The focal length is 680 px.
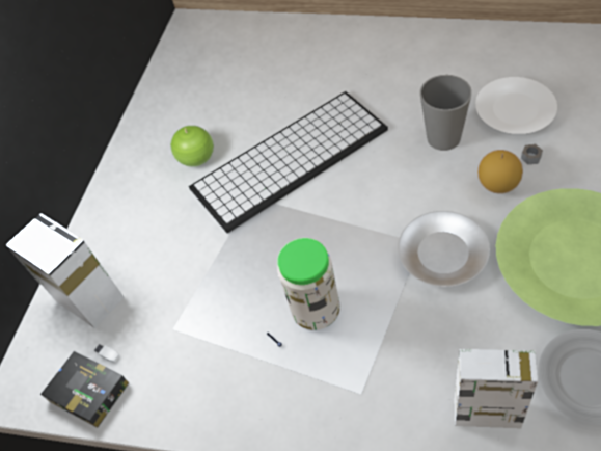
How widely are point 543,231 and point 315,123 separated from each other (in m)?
0.463

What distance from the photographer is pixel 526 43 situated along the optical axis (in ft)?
4.413

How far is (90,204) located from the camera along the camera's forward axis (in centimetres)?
125.3

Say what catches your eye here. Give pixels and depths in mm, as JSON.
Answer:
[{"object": "plate", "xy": [591, 377], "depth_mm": 922}, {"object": "plug", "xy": [107, 353], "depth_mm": 1055}, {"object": "box", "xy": [85, 389], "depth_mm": 1003}, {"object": "cup", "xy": [444, 121], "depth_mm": 1135}]

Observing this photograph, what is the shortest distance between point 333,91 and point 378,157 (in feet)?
0.647

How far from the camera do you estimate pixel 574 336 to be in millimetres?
952

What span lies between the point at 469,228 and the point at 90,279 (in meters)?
0.595

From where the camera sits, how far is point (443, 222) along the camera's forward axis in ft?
3.618

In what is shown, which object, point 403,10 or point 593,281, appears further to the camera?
point 403,10

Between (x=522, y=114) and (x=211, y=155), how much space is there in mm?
580

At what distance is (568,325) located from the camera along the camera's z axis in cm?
97.7

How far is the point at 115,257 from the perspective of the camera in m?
1.174

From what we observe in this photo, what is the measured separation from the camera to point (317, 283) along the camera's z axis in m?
0.931

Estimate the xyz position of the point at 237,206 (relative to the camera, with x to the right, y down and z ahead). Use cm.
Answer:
(-10.9, -3.3, 118.1)

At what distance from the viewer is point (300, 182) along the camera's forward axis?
1.197 meters

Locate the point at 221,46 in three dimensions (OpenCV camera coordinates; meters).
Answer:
(-0.168, -0.384, 1.467)

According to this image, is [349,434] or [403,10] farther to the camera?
[403,10]
